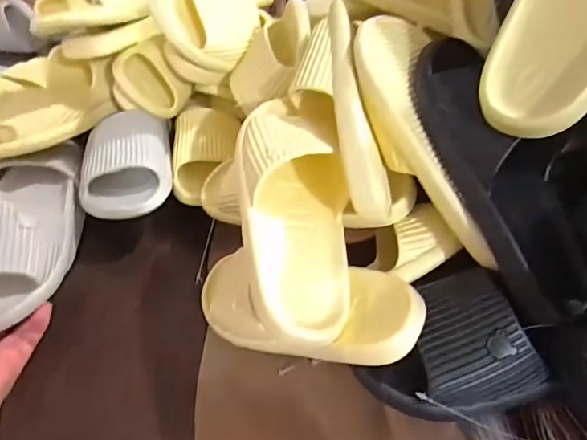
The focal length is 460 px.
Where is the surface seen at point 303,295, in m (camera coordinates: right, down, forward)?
(0.008, 0.064, 0.386)

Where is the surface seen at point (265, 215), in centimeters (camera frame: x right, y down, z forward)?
(-2.5, -0.4, 40.4)

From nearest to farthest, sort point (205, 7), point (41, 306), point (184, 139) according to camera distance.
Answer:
point (41, 306), point (205, 7), point (184, 139)

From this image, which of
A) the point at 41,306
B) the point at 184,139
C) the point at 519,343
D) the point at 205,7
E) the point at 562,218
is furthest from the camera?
the point at 184,139

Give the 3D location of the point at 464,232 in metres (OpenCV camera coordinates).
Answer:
(0.147, 0.011, 0.391)

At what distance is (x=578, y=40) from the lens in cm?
31.9

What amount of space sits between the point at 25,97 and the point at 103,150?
16.4cm

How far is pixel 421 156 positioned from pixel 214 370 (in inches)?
11.25

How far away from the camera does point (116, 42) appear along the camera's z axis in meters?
0.574

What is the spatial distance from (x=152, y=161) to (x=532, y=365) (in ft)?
1.516

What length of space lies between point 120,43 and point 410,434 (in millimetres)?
556

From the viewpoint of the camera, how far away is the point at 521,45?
13.37 inches

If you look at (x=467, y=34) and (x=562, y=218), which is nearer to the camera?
(x=562, y=218)

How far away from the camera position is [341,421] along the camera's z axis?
424 mm

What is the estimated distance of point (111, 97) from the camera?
0.619m

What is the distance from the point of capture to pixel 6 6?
2.646 feet

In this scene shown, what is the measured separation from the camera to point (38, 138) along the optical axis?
559mm

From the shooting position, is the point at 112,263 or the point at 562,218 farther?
the point at 112,263

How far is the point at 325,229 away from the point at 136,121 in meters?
0.321

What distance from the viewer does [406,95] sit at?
1.347 feet

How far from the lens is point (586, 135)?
0.386 m

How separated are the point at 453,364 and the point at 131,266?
38.4 cm

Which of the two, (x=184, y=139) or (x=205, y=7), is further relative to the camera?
(x=184, y=139)
